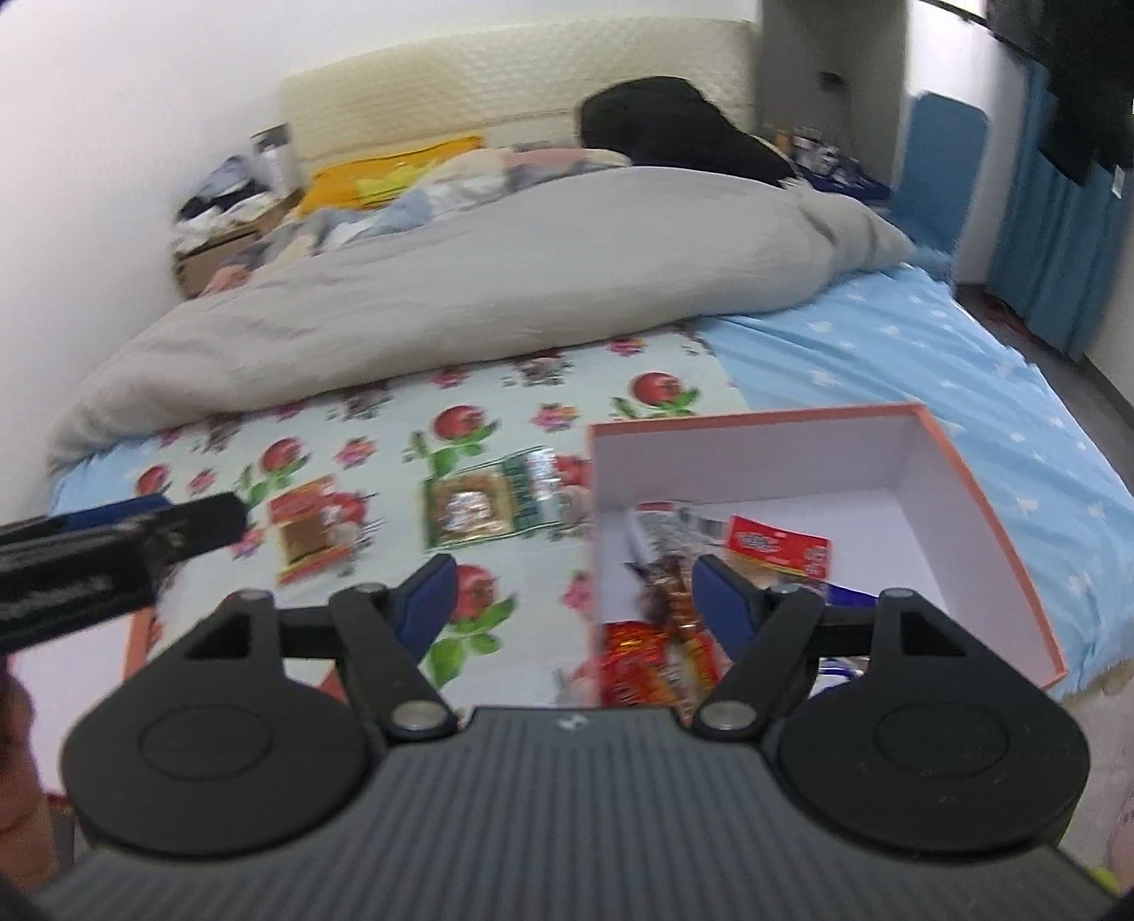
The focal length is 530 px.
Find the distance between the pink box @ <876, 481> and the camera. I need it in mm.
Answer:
501 mm from the camera.
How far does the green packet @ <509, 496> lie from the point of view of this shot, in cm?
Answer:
55.9 cm from the camera.
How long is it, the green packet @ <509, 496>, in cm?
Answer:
It measures roughly 15.0 cm.
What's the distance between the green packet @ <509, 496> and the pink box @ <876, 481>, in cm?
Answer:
Looks like 40.0 cm.
